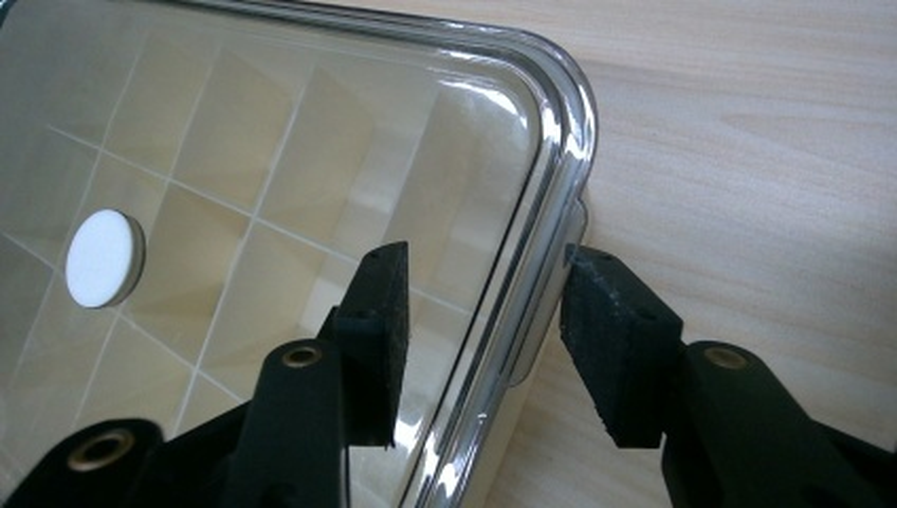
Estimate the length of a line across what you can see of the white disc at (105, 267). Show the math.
Real span ≈ 3.3 cm
Edge pixels: (105, 210), (105, 305)
Apparent span = 305 − 210 = 95 px
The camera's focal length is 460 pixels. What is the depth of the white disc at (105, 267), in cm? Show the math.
Distance = focal length × real span ÷ apparent span = 460 × 3.3 ÷ 95 = 16.0 cm
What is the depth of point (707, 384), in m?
0.066
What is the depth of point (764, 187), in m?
0.151
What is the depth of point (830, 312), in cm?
14.0
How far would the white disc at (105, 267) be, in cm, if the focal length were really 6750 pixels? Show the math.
Distance = focal length × real span ÷ apparent span = 6750 × 3.3 ÷ 95 = 234.5 cm
